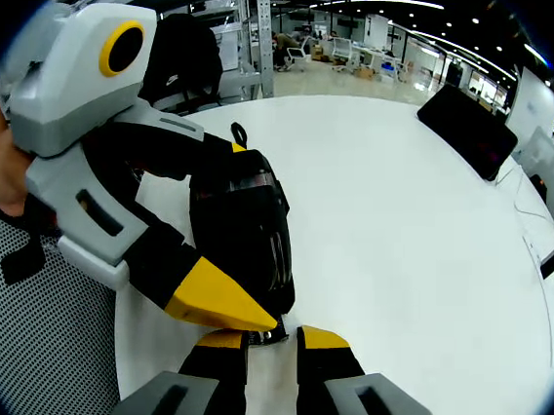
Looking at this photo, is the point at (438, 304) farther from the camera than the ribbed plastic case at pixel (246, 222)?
yes
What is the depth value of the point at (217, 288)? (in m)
approximately 0.074 m
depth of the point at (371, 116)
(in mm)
approximately 340 mm
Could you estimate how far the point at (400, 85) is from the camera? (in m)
approximately 3.096 m
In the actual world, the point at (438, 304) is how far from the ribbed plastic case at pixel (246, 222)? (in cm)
approximately 17.5 cm
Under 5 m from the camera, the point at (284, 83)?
yes
